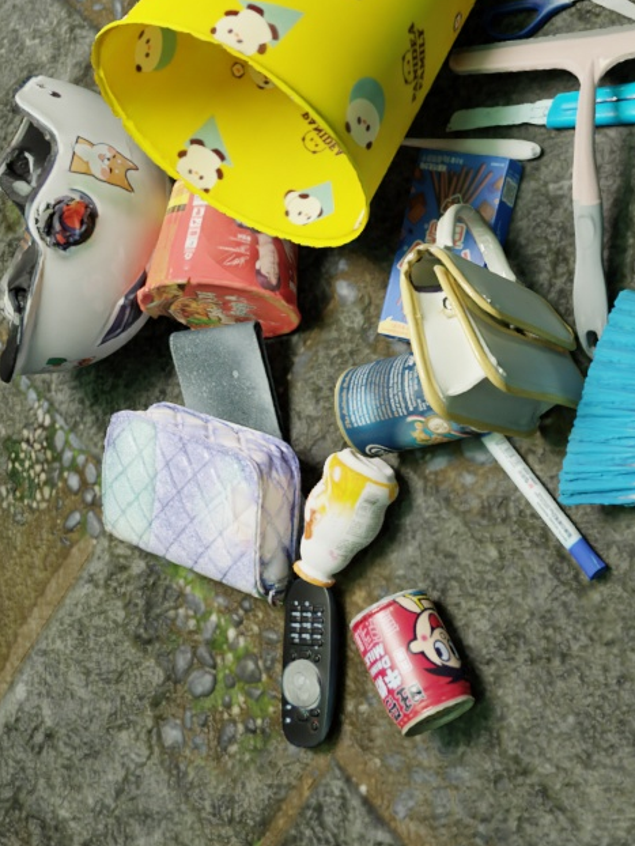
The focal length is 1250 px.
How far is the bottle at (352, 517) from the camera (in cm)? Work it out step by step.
Edges: (377, 457), (314, 585)
True size parallel to the image plane ≈ 11.4 cm
Size in the image = √((377 - 314)² + (585 - 457)²) = 143 px
Distance = focal length × true size / size in the image = 1250 × 11.4 / 143 = 99.7 cm
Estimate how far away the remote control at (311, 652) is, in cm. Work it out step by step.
Edges: (314, 584), (307, 747)
True size parallel to the image plane ≈ 13.4 cm
Size in the image = √((314 - 307)² + (747 - 584)²) = 163 px
Distance = focal length × true size / size in the image = 1250 × 13.4 / 163 = 102.8 cm
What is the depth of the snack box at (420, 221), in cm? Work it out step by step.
Edges: (447, 151), (403, 341)
True size parallel to the image plane ≈ 15.6 cm
Size in the image = √((447 - 403)² + (341 - 151)²) = 195 px
Distance = focal length × true size / size in the image = 1250 × 15.6 / 195 = 100.0 cm
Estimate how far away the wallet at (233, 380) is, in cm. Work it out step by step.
Edges: (250, 321), (279, 438)
True size parallel to the image plane ≈ 10.5 cm
Size in the image = √((279 - 250)² + (438 - 321)²) = 121 px
Distance = focal length × true size / size in the image = 1250 × 10.5 / 121 = 108.5 cm
